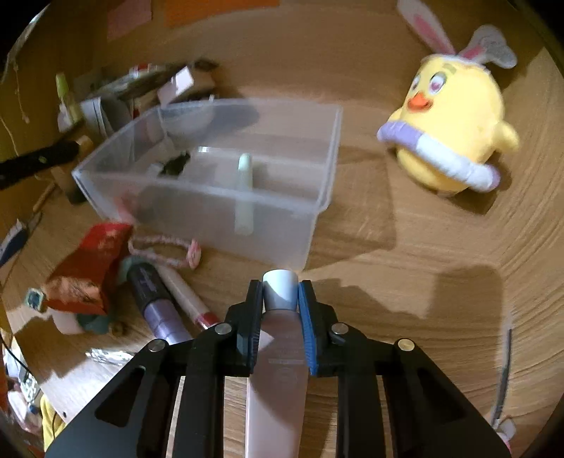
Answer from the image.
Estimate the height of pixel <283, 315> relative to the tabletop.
4.5 centimetres
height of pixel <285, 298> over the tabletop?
4.4 centimetres
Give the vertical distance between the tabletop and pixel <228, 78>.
8.7 centimetres
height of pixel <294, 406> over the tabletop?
4.2 centimetres
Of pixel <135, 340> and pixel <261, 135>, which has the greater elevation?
pixel <261, 135>
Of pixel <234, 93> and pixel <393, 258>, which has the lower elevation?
pixel <393, 258>
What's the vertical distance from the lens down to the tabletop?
14.6 centimetres
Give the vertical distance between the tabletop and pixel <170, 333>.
2.6 centimetres
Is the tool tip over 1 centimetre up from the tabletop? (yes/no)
yes
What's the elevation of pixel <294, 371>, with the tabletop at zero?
4.9 centimetres
